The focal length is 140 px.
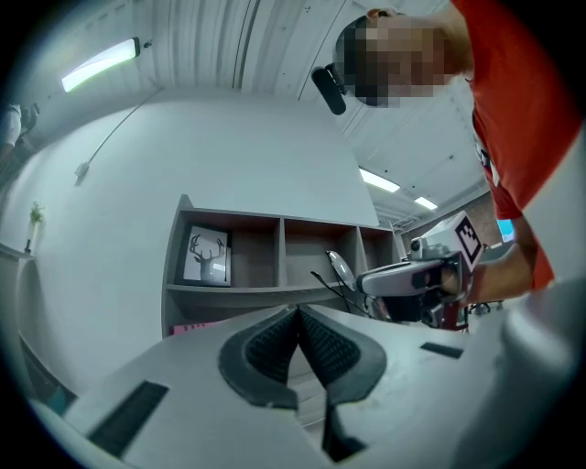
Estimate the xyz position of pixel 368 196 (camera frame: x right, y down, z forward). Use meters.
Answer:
(0.520, -0.265, 0.872)

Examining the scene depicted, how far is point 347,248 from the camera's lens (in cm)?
55.9

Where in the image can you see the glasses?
(341, 270)

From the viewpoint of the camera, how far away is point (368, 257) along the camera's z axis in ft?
2.128

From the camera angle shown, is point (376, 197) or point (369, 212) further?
point (376, 197)

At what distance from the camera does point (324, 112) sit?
125.5 cm

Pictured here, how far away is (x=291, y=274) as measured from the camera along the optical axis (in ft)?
1.671

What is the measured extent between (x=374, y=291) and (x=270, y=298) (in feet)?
1.232

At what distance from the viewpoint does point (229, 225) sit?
1.483 ft

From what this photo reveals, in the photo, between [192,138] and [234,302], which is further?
[192,138]

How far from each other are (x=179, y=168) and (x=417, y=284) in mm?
895

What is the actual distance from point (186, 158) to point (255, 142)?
1.303 feet

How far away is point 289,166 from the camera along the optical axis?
72.8 centimetres

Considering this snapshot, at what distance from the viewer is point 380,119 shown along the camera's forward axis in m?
1.376

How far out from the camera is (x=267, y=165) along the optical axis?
2.234 ft

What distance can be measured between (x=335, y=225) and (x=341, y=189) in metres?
0.393

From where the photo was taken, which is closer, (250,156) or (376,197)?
(250,156)

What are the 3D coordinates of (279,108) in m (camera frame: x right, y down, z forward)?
(-0.125, -1.133, 0.981)
